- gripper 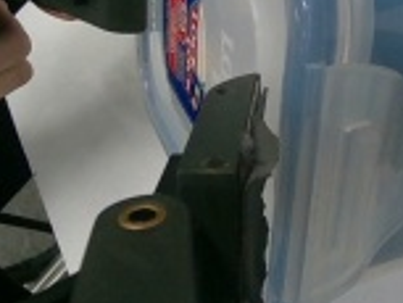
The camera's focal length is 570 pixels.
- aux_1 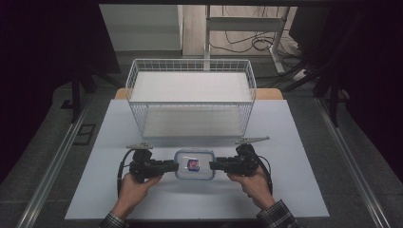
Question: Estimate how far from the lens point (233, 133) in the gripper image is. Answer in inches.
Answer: 3.2 in

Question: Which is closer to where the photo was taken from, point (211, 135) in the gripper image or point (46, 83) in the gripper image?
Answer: Point (211, 135) in the gripper image

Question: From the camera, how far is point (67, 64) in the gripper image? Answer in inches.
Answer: 15.7 in

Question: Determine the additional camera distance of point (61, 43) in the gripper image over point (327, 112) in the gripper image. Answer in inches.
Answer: 13.0 in

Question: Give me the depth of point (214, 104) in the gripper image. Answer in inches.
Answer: 3.6 in

